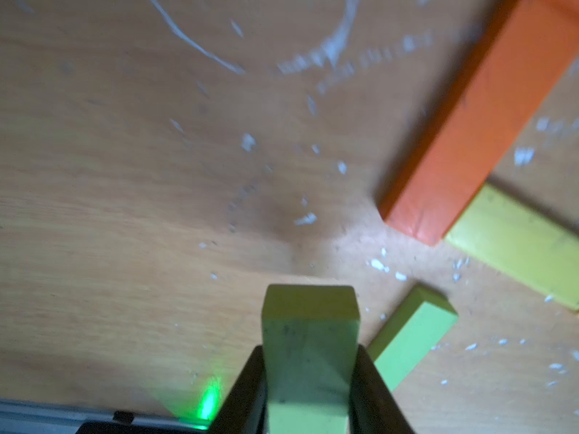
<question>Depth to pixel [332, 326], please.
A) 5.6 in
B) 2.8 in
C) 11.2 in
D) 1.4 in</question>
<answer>B</answer>
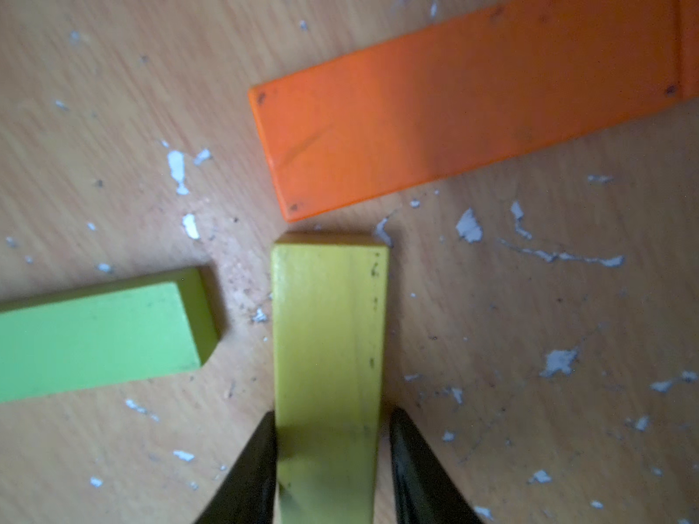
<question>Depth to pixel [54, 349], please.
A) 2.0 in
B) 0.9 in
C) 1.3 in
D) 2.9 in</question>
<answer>D</answer>
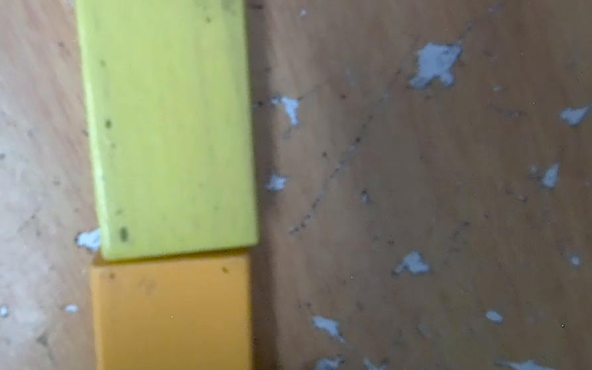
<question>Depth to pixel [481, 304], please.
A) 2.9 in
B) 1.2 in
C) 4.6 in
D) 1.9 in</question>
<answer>C</answer>
